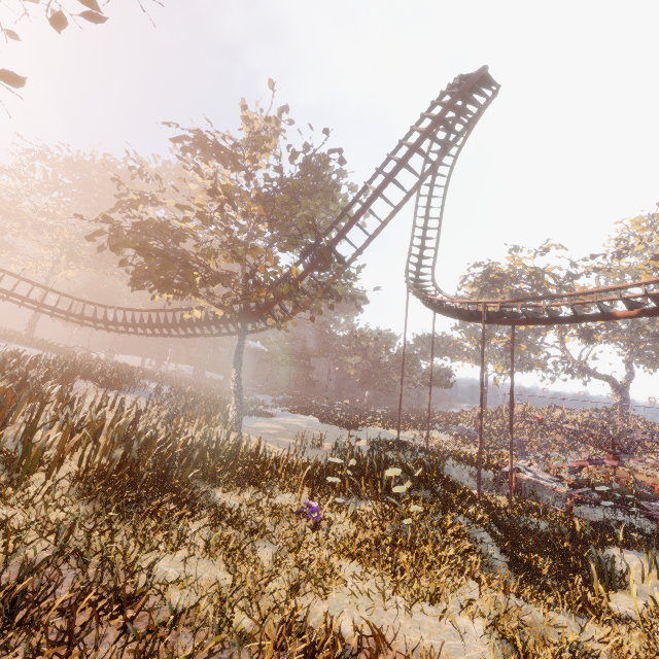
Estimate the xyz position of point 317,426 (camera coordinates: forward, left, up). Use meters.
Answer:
(29.97, 1.08, -8.85)

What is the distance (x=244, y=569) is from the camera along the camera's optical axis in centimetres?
561

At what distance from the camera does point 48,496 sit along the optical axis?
5914 mm

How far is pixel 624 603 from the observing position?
9.03 m

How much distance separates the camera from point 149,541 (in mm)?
5352

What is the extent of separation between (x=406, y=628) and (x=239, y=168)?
19633 millimetres

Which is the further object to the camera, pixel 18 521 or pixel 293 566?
pixel 293 566

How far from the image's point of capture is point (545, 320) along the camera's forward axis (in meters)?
14.8

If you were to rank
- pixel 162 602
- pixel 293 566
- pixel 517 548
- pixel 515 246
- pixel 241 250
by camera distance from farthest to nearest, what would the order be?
pixel 515 246 > pixel 241 250 > pixel 517 548 > pixel 293 566 > pixel 162 602

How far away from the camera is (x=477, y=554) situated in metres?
9.15

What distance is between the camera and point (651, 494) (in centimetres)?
1488

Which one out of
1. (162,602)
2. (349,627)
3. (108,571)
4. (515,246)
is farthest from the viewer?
(515,246)

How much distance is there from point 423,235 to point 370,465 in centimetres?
1987

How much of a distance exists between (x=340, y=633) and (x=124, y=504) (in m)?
4.46

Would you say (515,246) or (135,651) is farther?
(515,246)

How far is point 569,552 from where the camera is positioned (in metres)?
11.1

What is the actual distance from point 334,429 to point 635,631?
22.5 metres

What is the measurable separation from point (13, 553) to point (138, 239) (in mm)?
14943

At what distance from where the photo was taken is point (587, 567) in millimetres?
10953

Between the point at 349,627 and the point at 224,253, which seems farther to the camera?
the point at 224,253

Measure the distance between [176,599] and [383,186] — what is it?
16326 mm

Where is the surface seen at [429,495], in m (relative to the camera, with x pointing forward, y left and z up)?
(12.41, -3.78, -6.27)

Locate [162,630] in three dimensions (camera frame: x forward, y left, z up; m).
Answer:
(3.77, 1.91, -3.44)
